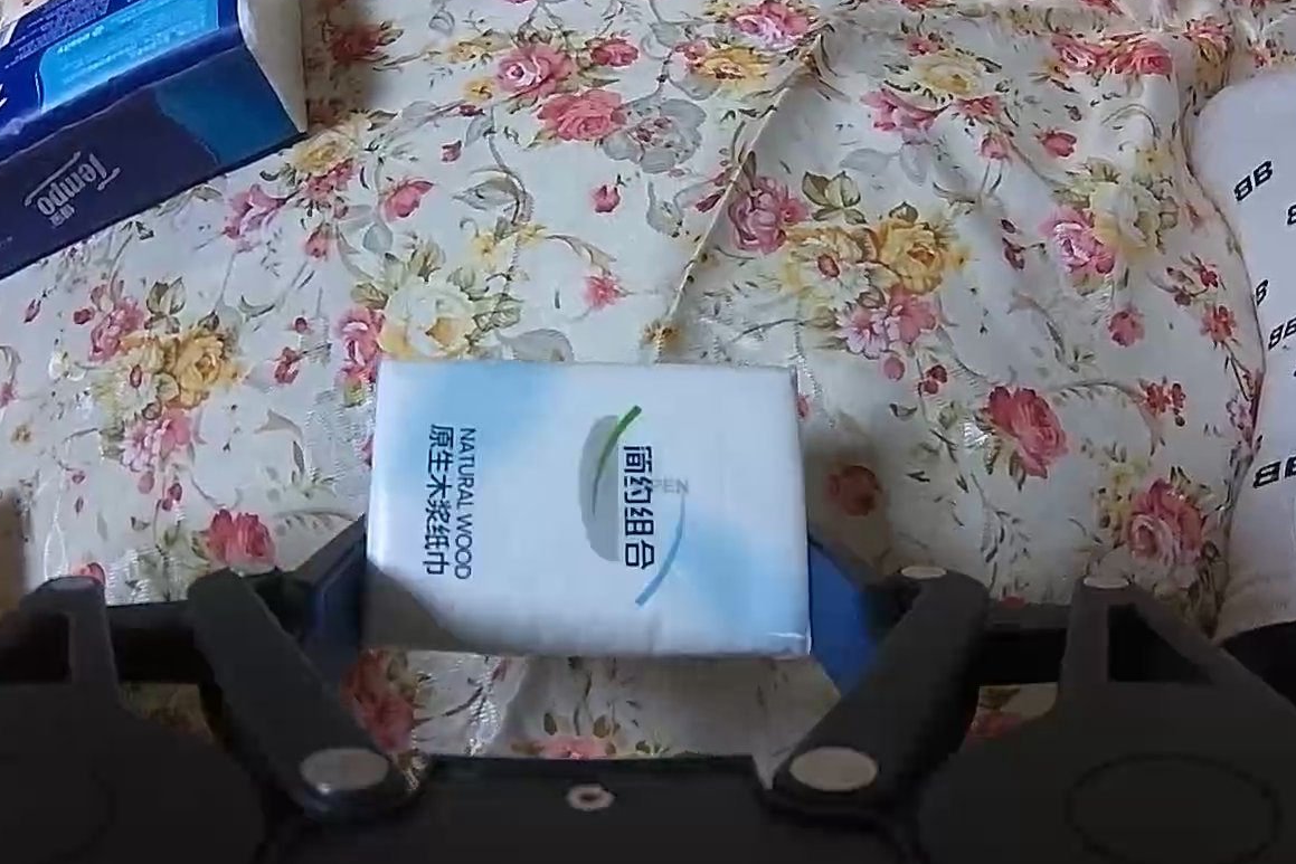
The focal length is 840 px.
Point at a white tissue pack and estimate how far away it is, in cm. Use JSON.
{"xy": [550, 506], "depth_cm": 11.5}
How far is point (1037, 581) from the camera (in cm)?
17.7
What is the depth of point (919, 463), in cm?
19.2
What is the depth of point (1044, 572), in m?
0.178
